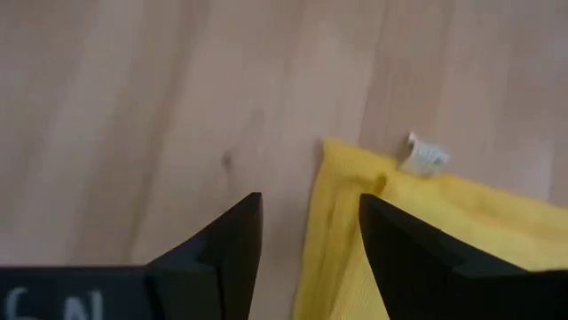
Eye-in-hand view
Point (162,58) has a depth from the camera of 0.140 meters.
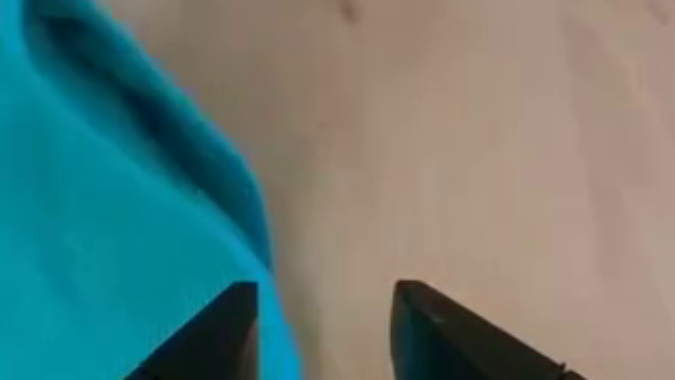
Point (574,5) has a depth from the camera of 0.179 meters.
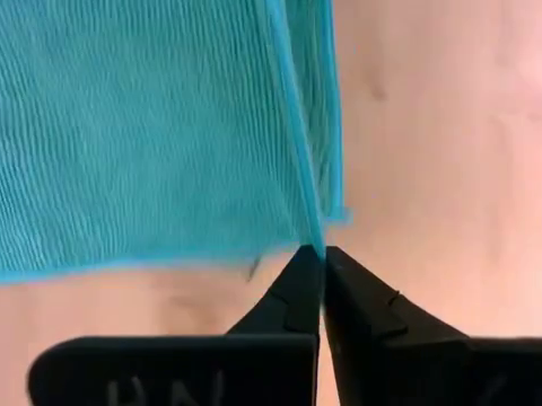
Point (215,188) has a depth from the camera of 0.145 meters.
